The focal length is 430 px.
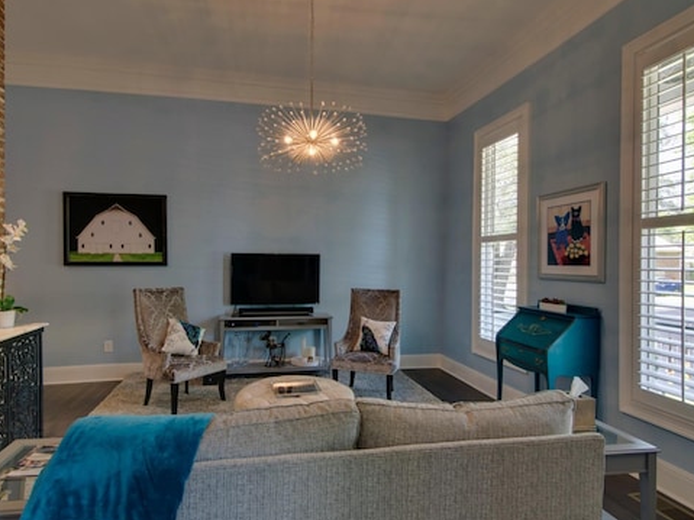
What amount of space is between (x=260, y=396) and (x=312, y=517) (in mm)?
1542

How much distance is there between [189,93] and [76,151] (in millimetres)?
1313

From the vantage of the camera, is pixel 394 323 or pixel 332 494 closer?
pixel 332 494

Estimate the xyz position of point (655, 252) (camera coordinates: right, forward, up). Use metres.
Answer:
(1.85, 2.62, 0.04)

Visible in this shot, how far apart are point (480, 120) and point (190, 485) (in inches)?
174

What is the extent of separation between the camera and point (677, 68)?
2.50 m

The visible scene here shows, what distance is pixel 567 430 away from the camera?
1571mm

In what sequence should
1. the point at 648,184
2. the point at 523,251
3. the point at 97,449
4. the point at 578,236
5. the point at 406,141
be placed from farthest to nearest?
the point at 406,141
the point at 523,251
the point at 578,236
the point at 648,184
the point at 97,449

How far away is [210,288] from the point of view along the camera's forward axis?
15.5 feet

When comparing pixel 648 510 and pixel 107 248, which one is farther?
pixel 107 248

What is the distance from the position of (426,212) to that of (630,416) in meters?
3.09

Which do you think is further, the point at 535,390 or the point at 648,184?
the point at 535,390

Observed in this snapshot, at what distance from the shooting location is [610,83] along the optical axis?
2973 millimetres

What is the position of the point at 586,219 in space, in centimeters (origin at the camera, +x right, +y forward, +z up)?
(174, 316, 30)

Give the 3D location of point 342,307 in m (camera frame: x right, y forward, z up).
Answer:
(-0.06, 5.08, -0.57)

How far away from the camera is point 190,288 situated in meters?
4.68

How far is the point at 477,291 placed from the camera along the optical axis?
4.63 m

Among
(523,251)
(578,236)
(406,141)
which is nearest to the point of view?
(578,236)

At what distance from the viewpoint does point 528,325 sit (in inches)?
132

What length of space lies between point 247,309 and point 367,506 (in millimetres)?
3699

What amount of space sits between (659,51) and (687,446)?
2297 mm

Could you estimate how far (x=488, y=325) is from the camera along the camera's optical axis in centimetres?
440

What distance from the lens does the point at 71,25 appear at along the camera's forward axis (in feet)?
12.1
